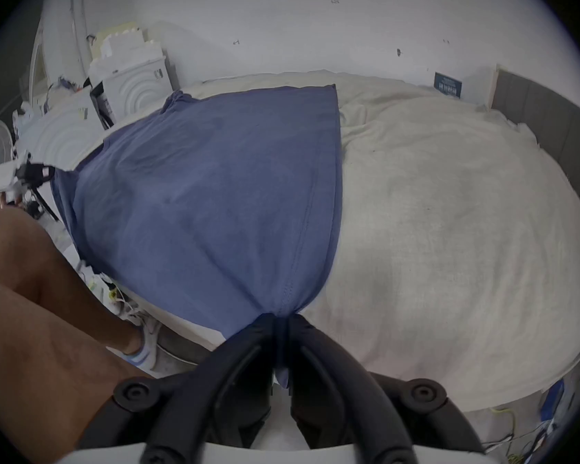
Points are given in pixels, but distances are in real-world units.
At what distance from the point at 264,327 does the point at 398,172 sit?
17.1cm

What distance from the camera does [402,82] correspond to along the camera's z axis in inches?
24.63

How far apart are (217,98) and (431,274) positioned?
20.27 inches

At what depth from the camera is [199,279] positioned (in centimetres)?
12.0

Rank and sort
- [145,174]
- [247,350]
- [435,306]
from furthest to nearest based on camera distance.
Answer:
[145,174] → [435,306] → [247,350]

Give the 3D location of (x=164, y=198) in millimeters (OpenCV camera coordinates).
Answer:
(-118, -31, 158)

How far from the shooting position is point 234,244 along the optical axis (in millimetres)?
129

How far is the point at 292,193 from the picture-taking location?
0.147 m

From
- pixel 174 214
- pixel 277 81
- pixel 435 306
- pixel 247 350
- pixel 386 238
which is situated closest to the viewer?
pixel 247 350

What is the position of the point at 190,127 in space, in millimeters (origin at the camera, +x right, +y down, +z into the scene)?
(-171, -181, 275)

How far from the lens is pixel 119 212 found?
16.1 cm

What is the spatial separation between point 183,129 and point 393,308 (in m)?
0.375

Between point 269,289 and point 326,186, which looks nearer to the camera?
point 269,289

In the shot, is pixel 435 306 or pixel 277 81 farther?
pixel 277 81

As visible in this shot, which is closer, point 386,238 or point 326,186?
point 386,238

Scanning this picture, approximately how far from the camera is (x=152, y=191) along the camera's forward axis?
168 millimetres

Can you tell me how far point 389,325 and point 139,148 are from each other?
0.408 meters

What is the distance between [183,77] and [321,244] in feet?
5.950

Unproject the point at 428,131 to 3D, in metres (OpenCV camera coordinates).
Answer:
(0.210, -0.149, 0.220)

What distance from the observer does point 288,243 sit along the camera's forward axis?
0.123 metres

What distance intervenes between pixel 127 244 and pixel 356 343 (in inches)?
8.02

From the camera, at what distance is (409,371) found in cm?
8.8

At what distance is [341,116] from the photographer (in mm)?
247
